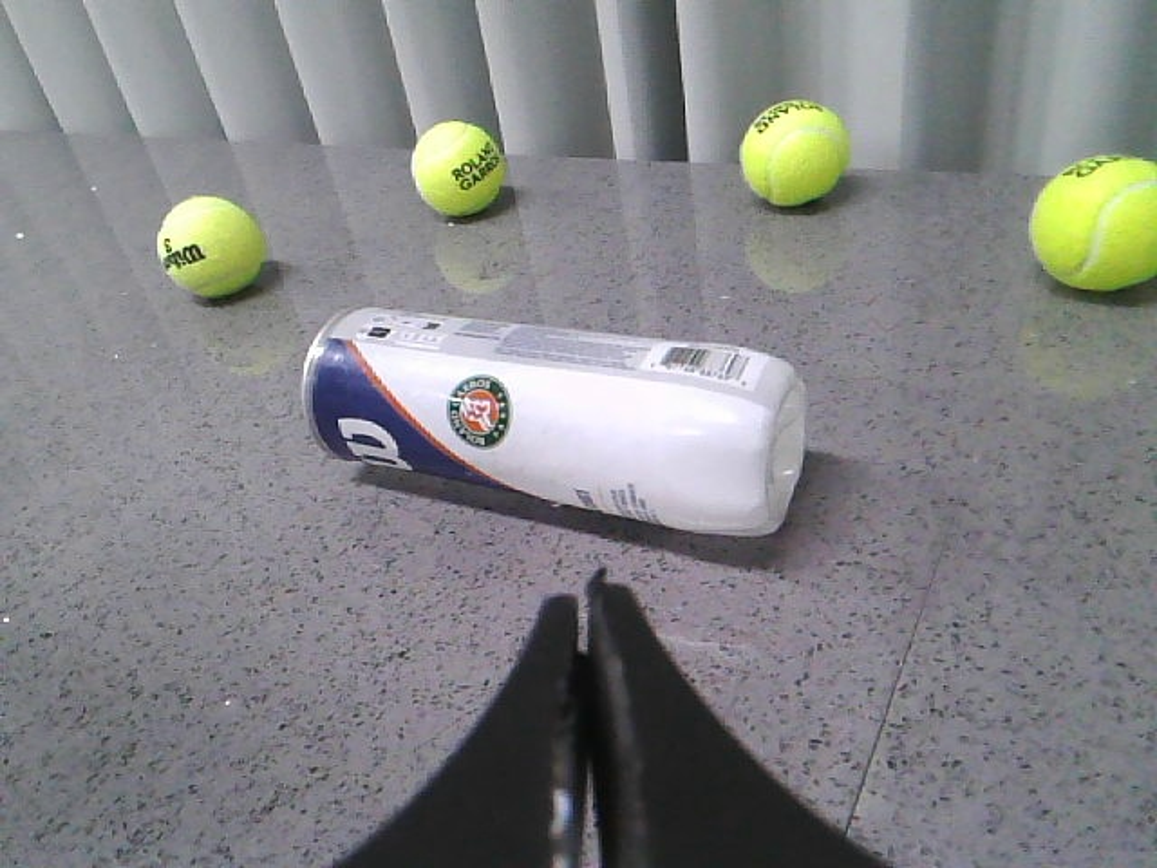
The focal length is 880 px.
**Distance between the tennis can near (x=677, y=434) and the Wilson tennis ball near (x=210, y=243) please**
Approx. 41cm.

